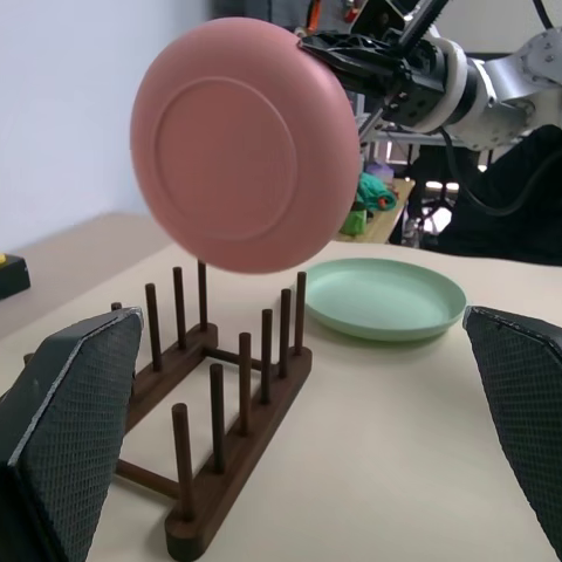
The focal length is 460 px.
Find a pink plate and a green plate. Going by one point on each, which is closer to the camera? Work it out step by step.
Pink plate: at (246, 146), depth ≈ 26.4 cm
Green plate: at (371, 299), depth ≈ 51.1 cm
Compare the depths: 26.4 < 51.1
Closer: pink plate
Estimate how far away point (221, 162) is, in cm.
27.3
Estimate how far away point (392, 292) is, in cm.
52.8
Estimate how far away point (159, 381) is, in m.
0.339
